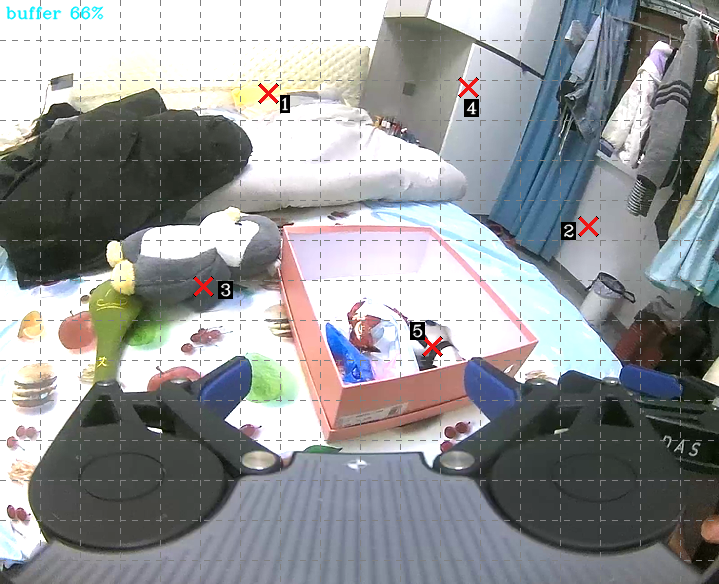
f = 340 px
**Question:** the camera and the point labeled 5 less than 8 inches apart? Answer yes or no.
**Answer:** No.

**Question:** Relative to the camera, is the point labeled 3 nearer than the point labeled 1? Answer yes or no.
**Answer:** Yes.

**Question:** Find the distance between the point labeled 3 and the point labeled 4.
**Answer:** 76.7 inches.

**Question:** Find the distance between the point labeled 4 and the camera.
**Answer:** 68.4 inches.

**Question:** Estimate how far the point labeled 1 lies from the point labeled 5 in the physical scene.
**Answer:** 61.2 inches.

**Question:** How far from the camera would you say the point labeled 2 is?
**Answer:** 78.2 inches.

